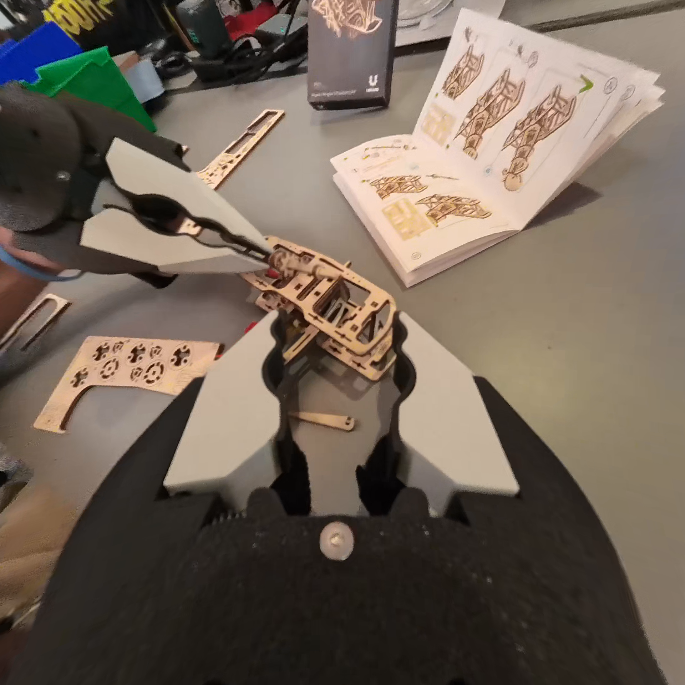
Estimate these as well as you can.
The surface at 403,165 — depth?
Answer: 25.3 cm
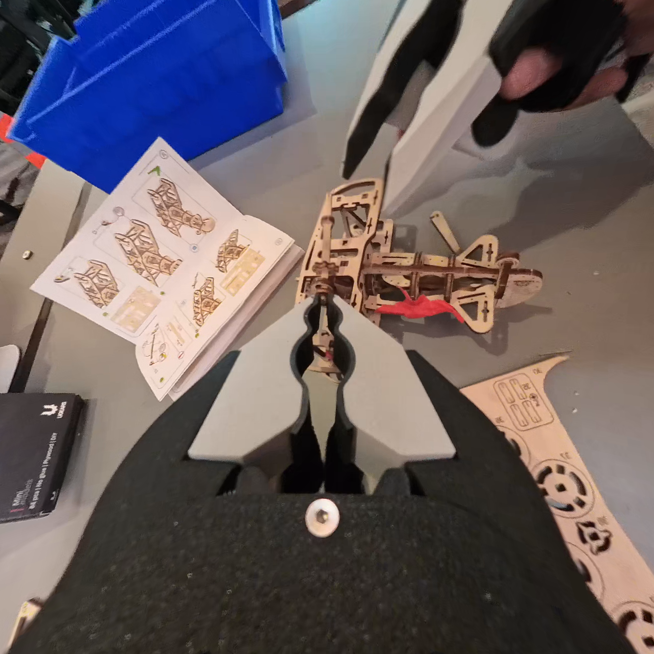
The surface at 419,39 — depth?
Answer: 14.1 cm
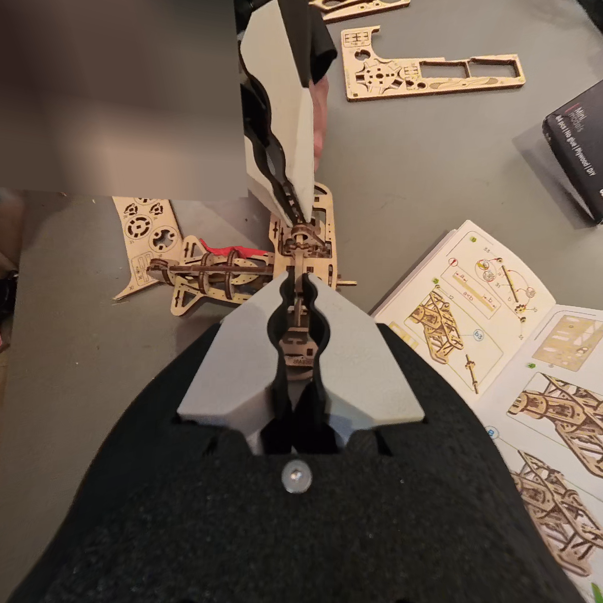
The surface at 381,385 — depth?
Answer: 7.2 cm
